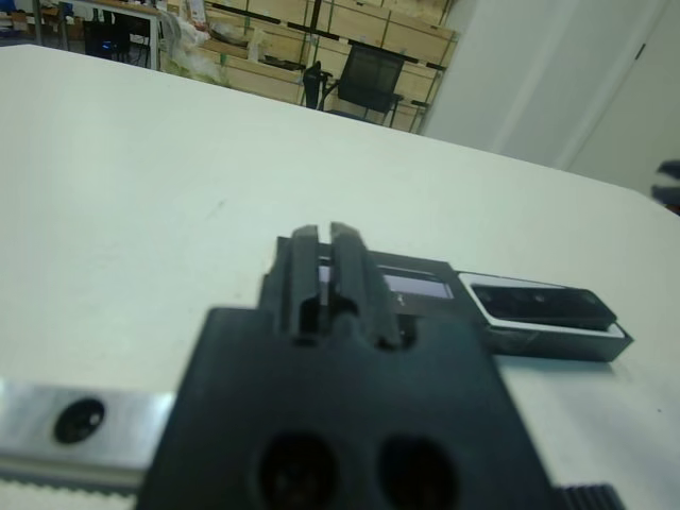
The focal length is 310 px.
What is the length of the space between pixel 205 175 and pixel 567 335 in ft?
0.95

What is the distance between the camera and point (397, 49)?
2561 millimetres

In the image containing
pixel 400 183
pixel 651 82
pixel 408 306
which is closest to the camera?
pixel 408 306

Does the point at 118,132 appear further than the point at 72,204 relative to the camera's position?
Yes

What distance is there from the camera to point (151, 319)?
0.471 feet

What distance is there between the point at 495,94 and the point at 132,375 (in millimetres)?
3000

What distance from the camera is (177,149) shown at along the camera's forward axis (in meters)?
0.32

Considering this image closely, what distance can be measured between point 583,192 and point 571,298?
1.817 ft

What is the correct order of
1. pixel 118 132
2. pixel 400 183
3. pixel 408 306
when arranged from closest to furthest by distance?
1. pixel 408 306
2. pixel 118 132
3. pixel 400 183

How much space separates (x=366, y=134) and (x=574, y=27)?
8.839ft

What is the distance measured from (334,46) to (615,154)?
2312 millimetres

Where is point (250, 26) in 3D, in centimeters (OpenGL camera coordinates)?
(-59.8, 193.7, -262.2)

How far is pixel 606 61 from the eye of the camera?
88.52 inches

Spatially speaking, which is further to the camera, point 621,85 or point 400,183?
point 621,85

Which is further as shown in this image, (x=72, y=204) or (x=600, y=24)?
(x=600, y=24)

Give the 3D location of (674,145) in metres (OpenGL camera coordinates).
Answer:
(2.294, 0.726, -1.935)

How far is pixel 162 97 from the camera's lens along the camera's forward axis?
0.47 meters

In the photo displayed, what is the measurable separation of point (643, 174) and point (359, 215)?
9.445 feet

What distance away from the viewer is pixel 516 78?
235.1 cm

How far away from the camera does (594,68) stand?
2.27 meters

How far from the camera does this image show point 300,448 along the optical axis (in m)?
0.04

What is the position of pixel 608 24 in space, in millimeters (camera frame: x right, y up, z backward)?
(2057, 1663, -2136)

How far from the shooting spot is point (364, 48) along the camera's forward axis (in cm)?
231.5
